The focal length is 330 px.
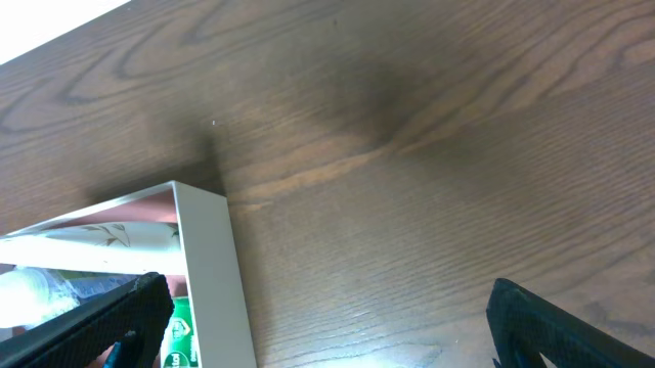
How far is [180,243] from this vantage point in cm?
27.6

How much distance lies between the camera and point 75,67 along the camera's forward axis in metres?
0.46

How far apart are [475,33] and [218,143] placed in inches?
12.08

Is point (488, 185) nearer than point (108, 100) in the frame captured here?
Yes

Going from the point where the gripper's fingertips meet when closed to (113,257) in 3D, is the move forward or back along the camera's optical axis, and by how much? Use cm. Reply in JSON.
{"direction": "forward", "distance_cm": 12.1}

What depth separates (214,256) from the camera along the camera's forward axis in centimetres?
30.8

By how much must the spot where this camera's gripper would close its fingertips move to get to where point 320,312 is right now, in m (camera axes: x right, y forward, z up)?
(-0.003, 0.229, -0.092)

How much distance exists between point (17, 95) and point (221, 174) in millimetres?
357

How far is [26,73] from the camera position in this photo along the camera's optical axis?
47.9cm

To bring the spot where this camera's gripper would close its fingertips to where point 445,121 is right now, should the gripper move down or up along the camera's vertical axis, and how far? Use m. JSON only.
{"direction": "up", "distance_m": 0.097}

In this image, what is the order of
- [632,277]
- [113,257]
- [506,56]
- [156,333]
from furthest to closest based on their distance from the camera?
[506,56], [632,277], [113,257], [156,333]

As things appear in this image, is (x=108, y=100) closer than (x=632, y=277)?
No

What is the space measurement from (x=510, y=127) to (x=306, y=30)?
0.25 meters

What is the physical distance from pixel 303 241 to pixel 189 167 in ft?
0.54

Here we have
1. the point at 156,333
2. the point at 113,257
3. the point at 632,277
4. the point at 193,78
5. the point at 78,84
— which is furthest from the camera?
the point at 78,84

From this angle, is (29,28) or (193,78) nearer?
(193,78)

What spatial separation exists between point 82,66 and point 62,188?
0.569 ft

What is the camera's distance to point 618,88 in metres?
0.31

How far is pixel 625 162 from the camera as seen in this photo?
11.58 inches

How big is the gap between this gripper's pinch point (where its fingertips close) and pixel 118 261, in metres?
0.19

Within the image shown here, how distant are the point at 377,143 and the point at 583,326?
289mm

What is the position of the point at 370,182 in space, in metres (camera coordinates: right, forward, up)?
(0.047, 0.339, 0.000)

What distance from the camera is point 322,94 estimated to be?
0.37 metres

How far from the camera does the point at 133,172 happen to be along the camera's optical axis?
0.40m

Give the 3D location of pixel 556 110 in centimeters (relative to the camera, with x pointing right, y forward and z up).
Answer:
(22.2, 31.6, 6.9)

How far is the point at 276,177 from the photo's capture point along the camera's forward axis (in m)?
0.36

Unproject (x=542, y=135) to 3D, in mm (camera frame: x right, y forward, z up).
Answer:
(208, 314, 45)
